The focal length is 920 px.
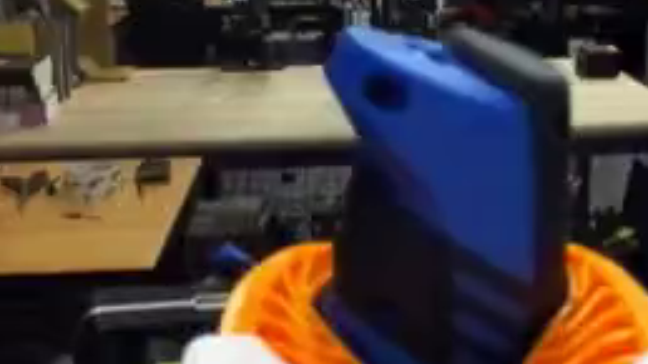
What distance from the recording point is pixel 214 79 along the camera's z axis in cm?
316.7

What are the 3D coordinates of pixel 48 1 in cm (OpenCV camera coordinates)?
(-92.5, -61.6, 328.1)

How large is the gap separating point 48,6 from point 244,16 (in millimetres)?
656

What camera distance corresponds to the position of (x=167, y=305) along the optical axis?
312mm

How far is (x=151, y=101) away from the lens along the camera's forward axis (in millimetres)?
2818

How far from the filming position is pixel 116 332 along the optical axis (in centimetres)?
30.8

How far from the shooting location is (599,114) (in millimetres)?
2453

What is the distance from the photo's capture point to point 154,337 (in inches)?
12.22

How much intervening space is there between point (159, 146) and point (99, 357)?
6.810ft

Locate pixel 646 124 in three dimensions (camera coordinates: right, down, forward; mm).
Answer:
(847, -153, 2336)

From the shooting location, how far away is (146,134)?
2.43m

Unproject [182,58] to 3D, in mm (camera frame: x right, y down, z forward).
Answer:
(-523, -462, 3553)

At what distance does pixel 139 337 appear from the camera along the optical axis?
31.0cm

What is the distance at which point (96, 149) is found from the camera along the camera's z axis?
2.36 meters
